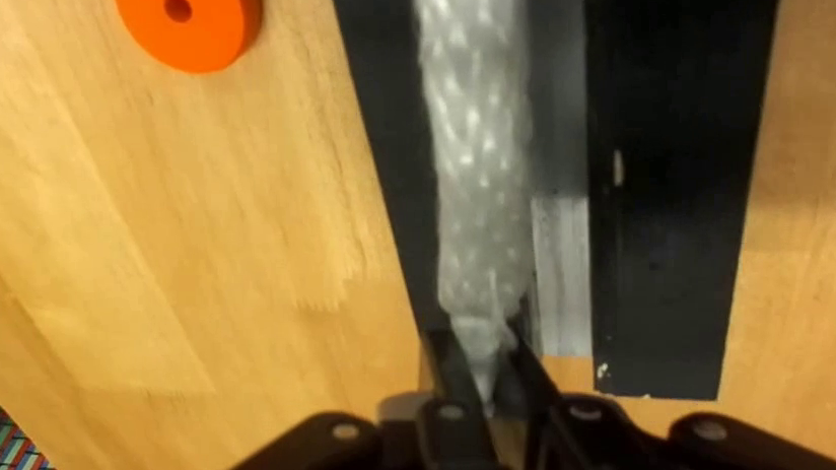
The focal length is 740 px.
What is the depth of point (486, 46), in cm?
12.2
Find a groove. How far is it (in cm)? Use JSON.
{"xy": [564, 269], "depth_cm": 15.3}
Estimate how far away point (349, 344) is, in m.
0.28
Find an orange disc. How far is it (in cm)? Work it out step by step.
Pixel: (204, 5)
Opposite edges: (115, 4), (262, 4)
Size in pixels = 262 − 115 = 147 px
Physical size ≈ 3.8 cm
Depth = focal length × physical size ÷ size in pixels = 740 × 3.8 ÷ 147 = 19.1 cm
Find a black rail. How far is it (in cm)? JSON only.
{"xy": [666, 157], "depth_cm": 12.8}
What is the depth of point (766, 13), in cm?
10.7
